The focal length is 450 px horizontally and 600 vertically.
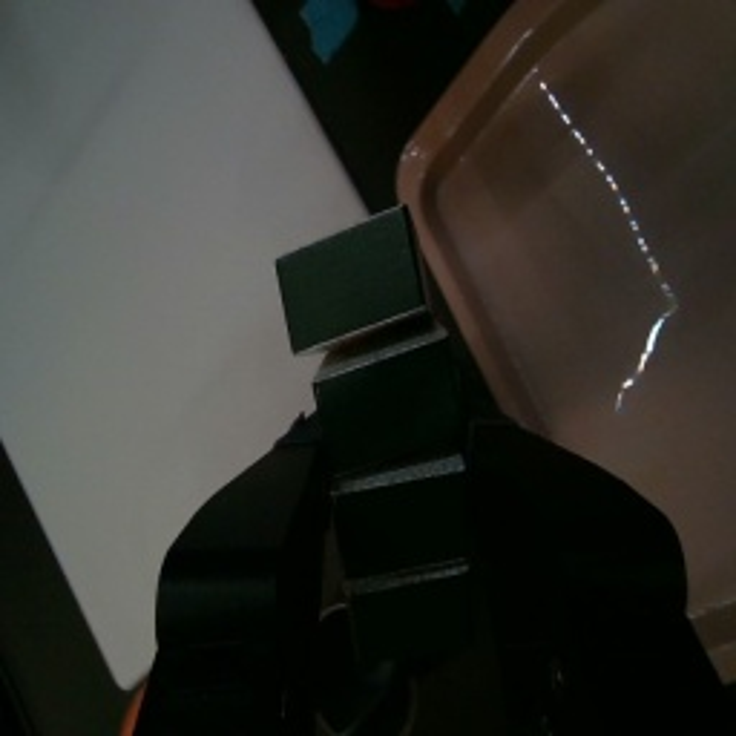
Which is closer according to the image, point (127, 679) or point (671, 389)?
point (671, 389)

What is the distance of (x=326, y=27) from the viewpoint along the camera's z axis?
22.3 centimetres

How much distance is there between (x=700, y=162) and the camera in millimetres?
181

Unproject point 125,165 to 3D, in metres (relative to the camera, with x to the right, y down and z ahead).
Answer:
(-0.147, -0.091, 0.267)

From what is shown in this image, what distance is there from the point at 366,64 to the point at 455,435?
168 millimetres

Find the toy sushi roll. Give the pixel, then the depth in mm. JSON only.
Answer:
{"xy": [360, 286], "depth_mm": 112}

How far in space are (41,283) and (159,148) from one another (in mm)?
115

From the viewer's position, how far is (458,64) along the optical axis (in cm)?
20.6

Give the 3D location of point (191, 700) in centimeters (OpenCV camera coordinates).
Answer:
(-2.7, 3.7, 6.6)

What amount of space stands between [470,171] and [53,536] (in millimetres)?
324

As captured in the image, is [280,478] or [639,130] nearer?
[280,478]

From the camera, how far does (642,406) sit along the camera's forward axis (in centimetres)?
19.4

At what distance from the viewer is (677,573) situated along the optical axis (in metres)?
0.071

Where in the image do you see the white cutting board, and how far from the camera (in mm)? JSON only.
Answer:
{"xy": [130, 263], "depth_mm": 271}

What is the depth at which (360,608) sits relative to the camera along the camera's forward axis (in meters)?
0.110

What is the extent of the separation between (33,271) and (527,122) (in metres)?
0.311

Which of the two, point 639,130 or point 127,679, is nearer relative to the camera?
point 639,130

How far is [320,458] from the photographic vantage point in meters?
0.108

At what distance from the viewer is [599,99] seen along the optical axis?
0.190 metres

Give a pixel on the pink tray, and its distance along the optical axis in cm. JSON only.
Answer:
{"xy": [573, 263], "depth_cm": 19.8}
